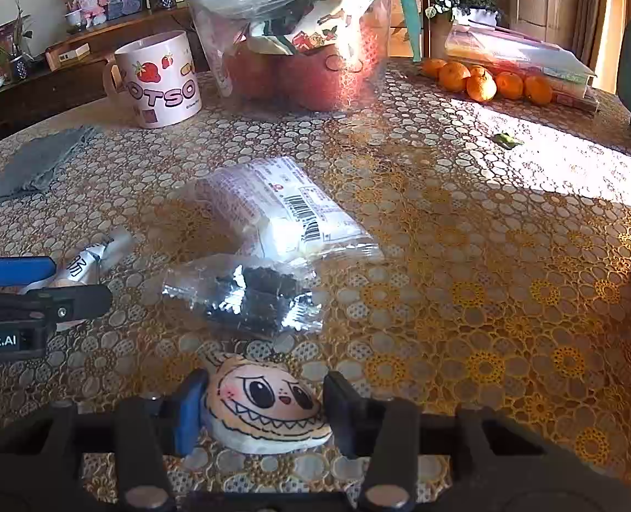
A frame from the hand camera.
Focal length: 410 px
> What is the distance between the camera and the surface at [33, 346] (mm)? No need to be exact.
about 131 mm
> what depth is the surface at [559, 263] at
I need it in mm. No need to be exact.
about 226 mm
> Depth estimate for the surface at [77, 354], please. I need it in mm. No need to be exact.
about 196 mm
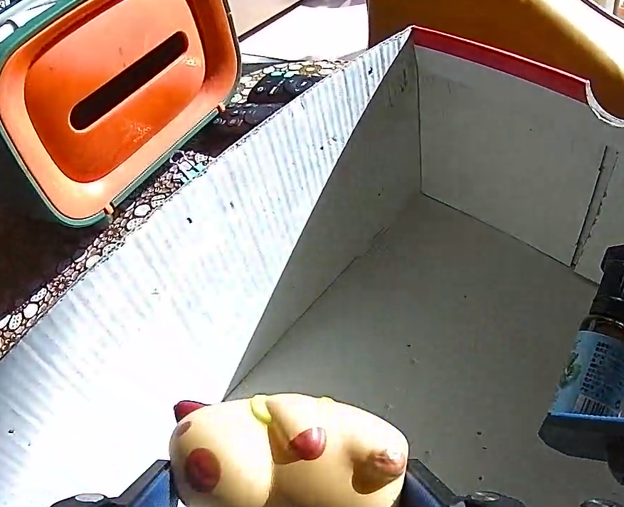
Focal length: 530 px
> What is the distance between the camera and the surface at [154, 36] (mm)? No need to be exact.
about 314 mm
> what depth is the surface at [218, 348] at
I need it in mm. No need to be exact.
about 220 mm
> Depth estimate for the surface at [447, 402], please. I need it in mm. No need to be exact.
about 224 mm
